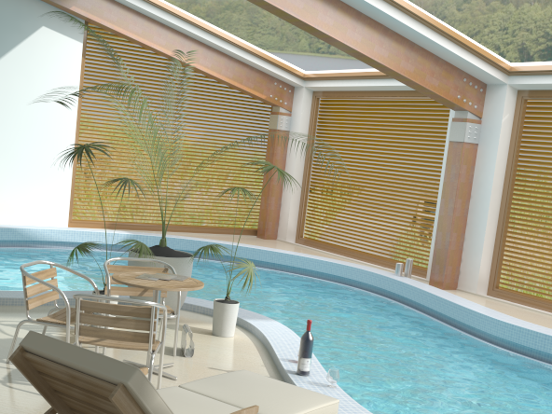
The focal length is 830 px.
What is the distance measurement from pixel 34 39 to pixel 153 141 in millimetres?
7200

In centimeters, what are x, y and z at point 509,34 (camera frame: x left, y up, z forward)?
(-534, 395, 1966)

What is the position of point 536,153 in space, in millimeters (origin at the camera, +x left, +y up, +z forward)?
(-3727, 758, 12194)

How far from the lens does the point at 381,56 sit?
11294 millimetres

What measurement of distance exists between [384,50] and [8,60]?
642 cm

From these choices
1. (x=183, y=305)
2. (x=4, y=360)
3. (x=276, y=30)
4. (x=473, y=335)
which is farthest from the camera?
(x=276, y=30)

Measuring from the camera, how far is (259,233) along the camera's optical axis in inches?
660

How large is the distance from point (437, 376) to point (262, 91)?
29.6ft

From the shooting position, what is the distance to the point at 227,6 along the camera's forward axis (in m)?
21.7

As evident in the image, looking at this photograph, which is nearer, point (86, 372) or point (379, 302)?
point (86, 372)

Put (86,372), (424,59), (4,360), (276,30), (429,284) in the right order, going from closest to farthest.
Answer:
(86,372), (4,360), (424,59), (429,284), (276,30)

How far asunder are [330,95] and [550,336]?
774cm

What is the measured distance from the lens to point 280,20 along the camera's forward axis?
21.5 meters

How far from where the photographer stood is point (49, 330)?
7.15 meters

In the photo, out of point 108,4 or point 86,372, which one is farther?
point 108,4

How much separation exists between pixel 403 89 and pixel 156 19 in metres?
4.49

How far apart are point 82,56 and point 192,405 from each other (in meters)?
11.5

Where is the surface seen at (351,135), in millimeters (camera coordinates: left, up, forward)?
(-1415, 1329, 15740)

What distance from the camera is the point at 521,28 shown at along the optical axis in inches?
768

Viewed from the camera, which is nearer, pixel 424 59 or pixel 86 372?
pixel 86 372

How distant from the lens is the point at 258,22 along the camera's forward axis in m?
21.6

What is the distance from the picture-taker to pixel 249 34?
21676 mm

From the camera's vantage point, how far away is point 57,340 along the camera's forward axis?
352 cm
